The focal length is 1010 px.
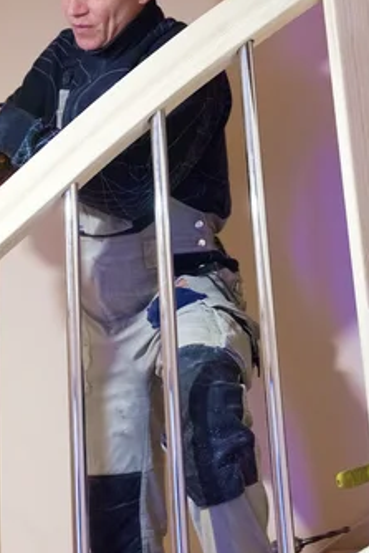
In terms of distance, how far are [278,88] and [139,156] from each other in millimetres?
655

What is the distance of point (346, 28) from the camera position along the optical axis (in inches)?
26.9

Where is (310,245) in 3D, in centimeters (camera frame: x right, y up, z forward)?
(24, 6, 192)

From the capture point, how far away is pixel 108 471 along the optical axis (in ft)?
4.73

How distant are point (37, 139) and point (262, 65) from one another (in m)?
0.91

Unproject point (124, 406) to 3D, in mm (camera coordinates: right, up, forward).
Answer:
(-85, -185, 1458)

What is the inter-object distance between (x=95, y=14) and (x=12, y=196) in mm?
606

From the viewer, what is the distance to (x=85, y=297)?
1503mm

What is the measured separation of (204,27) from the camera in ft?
3.25

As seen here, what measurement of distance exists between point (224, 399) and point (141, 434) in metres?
0.31

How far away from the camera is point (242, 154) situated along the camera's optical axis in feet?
6.59

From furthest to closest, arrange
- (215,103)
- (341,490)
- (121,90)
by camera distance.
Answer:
(341,490), (215,103), (121,90)

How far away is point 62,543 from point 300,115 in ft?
3.04

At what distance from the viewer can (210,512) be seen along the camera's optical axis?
1.15m

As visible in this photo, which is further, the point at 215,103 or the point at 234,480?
the point at 215,103

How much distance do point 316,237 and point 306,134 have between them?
0.69ft

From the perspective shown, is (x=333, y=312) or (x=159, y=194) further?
(x=333, y=312)

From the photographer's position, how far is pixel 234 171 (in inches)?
78.9

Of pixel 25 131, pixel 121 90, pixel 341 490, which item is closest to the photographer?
pixel 121 90

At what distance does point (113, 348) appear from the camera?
4.85 ft

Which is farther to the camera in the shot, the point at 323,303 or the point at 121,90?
the point at 323,303

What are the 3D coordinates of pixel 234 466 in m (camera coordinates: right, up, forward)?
(0.06, -0.21, 1.15)

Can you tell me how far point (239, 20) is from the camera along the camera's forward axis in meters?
0.99
